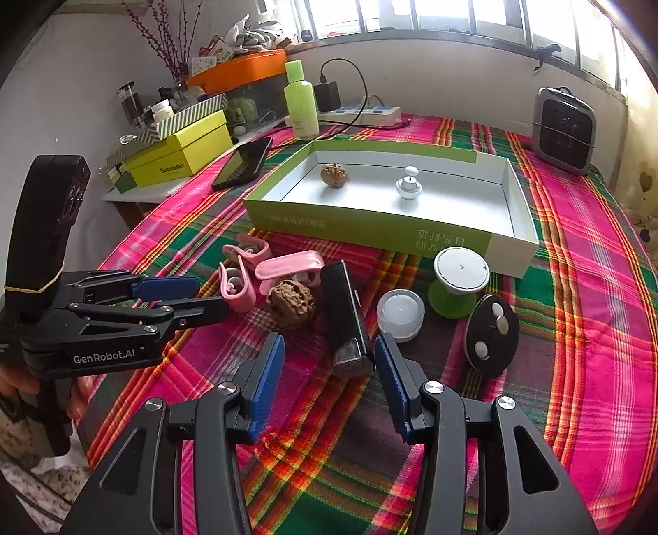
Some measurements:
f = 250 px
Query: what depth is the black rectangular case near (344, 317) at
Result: The camera is 5.1 inches from the black rectangular case near (344, 317).
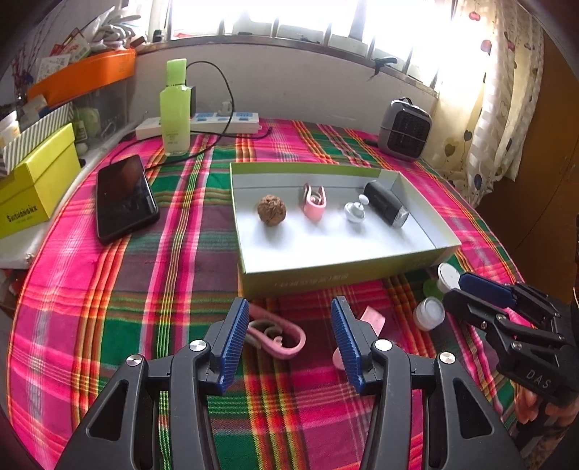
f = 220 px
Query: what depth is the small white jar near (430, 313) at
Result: The camera is 6.1 inches from the small white jar near (430, 313).
